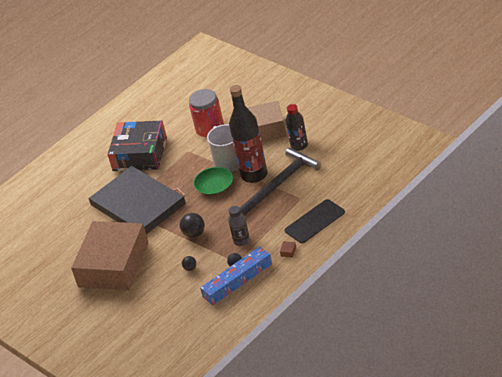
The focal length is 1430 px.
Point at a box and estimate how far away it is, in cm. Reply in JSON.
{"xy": [137, 199], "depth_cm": 389.9}
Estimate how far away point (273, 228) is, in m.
3.766
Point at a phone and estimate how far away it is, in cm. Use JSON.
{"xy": [314, 221], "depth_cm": 374.7}
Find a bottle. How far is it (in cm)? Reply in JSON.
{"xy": [246, 140], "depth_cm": 381.2}
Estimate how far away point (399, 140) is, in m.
3.941
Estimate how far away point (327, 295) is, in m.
3.338
